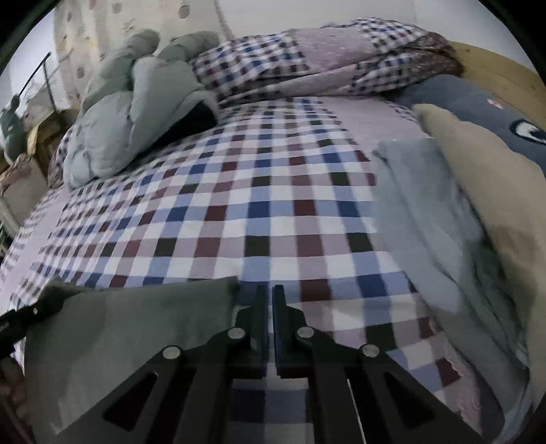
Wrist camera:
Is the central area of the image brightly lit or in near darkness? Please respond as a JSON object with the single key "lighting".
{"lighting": "brightly lit"}
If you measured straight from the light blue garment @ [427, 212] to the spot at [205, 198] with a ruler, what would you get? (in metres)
0.246 m
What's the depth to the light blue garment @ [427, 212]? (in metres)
0.154 m
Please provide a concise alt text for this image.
Several garments or pieces of fabric lie around the edges of a bed covered with a checked cloth, with a dark gripper in the foreground.
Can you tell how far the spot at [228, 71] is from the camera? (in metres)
0.463 m
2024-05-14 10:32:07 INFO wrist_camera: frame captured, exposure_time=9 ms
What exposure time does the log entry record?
The log entry records an exposure time of 9 ms.
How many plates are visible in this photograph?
None are visible.
